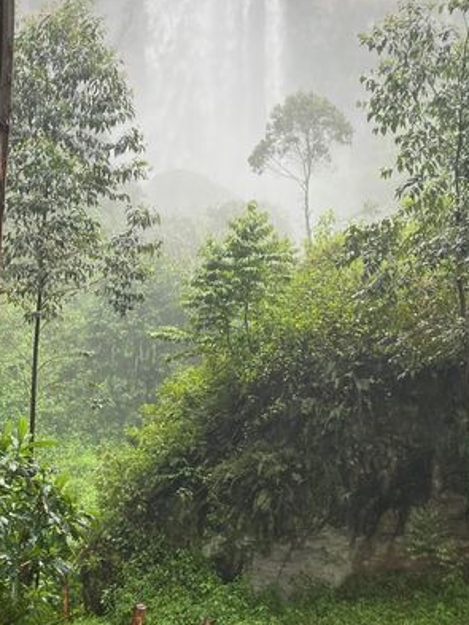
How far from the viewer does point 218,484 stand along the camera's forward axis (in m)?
16.1

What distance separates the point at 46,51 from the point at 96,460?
40.8 ft

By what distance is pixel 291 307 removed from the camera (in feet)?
58.4

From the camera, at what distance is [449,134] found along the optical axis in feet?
43.2

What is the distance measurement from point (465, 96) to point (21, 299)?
10303 mm

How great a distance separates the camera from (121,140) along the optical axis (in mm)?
17318

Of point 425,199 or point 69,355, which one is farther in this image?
point 69,355

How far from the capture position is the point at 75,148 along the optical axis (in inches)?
648

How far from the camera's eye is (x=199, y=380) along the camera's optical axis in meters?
18.1

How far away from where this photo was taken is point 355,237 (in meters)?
14.1

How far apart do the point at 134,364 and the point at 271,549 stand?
15.0 meters

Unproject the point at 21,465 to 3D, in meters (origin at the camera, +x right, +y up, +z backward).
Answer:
(-1.87, -1.33, -7.06)

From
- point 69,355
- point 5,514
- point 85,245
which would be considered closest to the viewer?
point 5,514

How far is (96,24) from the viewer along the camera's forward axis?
17335mm

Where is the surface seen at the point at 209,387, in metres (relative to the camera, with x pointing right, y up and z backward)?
(-0.57, -1.64, -17.83)

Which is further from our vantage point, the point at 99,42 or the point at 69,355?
the point at 69,355

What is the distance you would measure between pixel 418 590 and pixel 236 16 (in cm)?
6048

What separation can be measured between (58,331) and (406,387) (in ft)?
60.6

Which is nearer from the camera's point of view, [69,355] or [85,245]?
[85,245]

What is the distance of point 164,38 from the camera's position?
67.4m

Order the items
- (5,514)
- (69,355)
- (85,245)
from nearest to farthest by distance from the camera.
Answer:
(5,514)
(85,245)
(69,355)

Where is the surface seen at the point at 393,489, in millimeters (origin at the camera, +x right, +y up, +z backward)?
(3063, -3398, -15756)

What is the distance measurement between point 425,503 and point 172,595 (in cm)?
504
